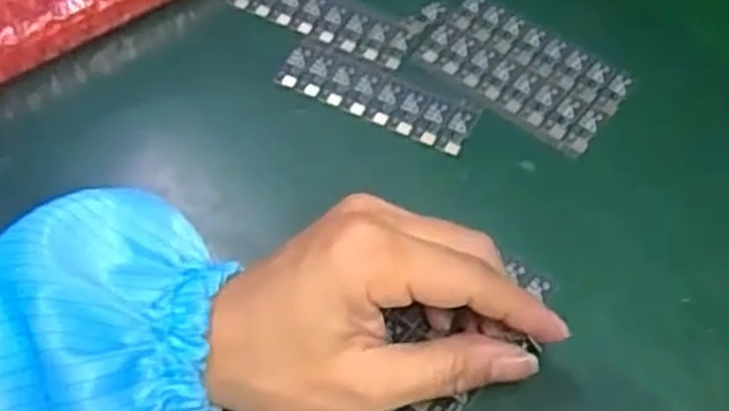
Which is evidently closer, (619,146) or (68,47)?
(619,146)

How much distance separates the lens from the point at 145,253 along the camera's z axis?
313mm

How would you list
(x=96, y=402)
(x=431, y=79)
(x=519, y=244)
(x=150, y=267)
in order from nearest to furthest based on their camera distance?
(x=96, y=402) < (x=150, y=267) < (x=519, y=244) < (x=431, y=79)

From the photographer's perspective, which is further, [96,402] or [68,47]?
[68,47]

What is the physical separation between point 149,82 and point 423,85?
0.429ft

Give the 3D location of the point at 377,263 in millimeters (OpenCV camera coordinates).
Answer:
(6, 18, 269)

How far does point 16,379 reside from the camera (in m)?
0.287

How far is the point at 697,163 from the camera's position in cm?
35.9

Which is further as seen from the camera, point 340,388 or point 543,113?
point 543,113

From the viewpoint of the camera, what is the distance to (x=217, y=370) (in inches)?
11.26

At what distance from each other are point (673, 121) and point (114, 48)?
26.7 centimetres

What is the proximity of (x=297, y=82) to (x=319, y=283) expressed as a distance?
15.4 centimetres

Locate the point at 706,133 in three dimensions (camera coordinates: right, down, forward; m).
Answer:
(0.157, -0.033, 0.368)

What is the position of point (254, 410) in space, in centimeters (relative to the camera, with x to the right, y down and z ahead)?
(-3.4, 6.7, 28.9)

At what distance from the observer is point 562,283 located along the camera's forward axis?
1.089 ft

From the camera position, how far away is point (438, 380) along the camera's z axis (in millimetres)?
279

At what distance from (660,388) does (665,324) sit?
26 millimetres

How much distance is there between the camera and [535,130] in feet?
1.218

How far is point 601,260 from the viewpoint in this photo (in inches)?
13.20

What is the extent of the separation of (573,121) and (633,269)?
0.250ft

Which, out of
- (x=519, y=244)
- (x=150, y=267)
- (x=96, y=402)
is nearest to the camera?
(x=96, y=402)

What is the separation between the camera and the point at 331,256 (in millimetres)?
270

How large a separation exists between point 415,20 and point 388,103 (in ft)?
0.162
